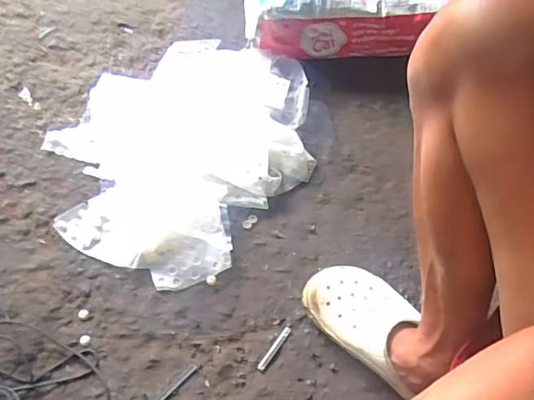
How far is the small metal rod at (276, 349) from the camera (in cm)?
68.9
